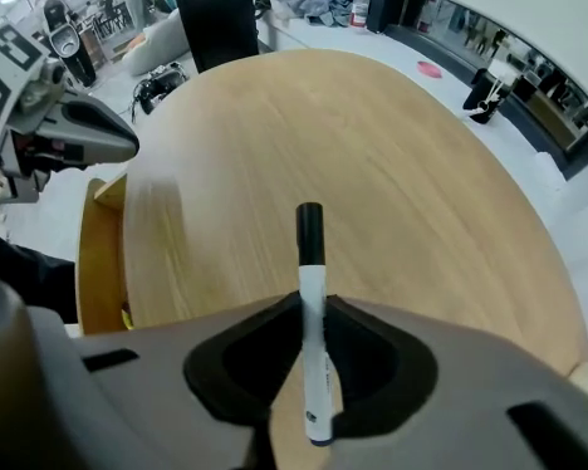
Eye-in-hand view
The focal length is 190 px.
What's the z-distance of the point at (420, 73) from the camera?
37.3 cm

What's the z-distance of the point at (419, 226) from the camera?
16.0 cm

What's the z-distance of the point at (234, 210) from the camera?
17.7 cm

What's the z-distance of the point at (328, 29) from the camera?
50.7 cm

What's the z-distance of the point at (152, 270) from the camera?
16.2 cm

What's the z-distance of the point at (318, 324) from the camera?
11.0 cm

